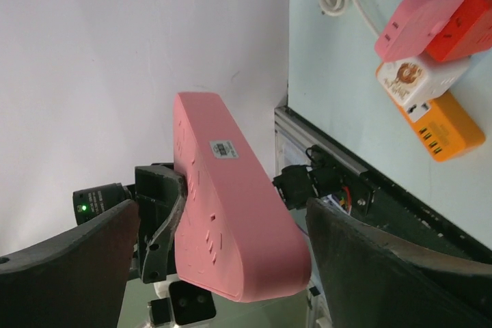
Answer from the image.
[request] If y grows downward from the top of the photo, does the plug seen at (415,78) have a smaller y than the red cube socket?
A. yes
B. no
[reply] B
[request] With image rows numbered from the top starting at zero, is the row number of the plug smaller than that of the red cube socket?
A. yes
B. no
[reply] B
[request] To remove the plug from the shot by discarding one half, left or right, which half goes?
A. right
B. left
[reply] A
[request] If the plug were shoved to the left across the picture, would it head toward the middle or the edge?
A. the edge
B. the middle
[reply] B
